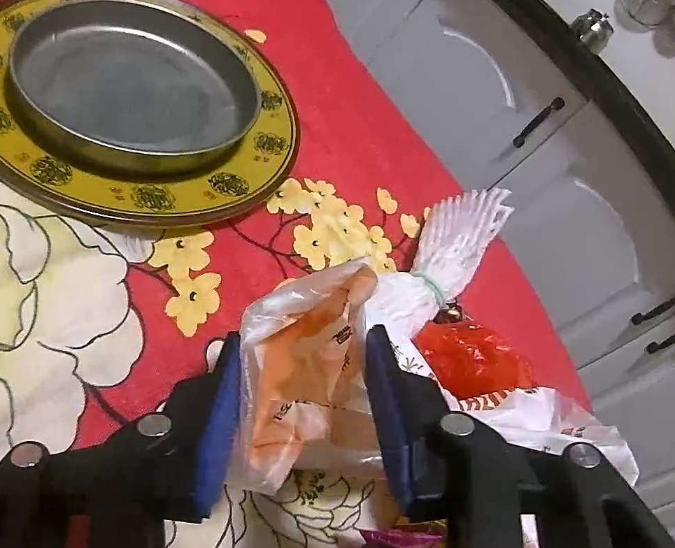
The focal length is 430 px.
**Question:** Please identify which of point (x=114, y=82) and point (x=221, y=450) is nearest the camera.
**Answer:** Point (x=221, y=450) is nearer the lens.

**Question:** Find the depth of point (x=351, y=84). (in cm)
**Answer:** Close to 31.7 cm.

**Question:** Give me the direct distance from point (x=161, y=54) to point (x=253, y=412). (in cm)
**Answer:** ~21.3 cm

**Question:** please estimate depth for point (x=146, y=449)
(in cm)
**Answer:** 7.0 cm, roughly.

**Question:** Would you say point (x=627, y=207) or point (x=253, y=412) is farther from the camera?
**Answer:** I'd go with point (x=627, y=207).

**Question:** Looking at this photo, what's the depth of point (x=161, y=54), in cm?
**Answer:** Estimated at 21.5 cm.

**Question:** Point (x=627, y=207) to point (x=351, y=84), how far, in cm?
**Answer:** Approximately 56.4 cm.

